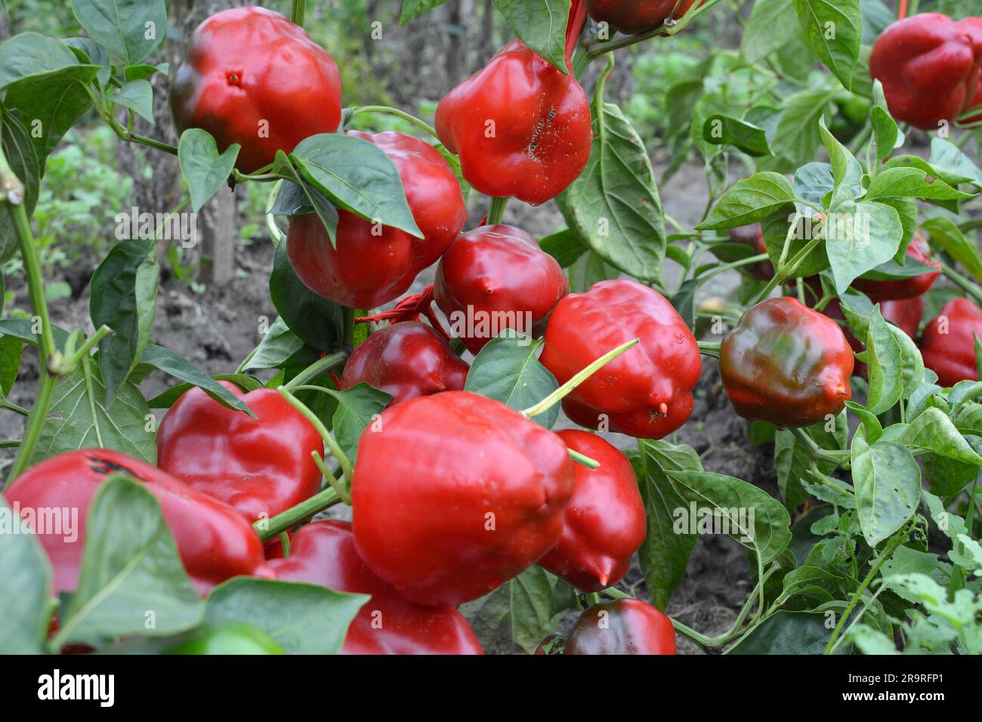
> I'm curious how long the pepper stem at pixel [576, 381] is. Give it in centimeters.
5.7 centimeters or so.
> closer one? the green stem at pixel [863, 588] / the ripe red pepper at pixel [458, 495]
The ripe red pepper is closer to the camera.
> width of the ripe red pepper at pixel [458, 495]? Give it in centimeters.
The ripe red pepper at pixel [458, 495]: about 7.8 centimeters.
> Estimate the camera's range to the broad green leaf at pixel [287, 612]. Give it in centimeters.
49.6 centimeters, roughly.
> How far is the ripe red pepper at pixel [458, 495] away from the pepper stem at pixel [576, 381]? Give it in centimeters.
Somewhere around 8.9 centimeters.
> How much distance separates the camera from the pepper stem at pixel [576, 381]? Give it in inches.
Somewhere near 23.5 inches.
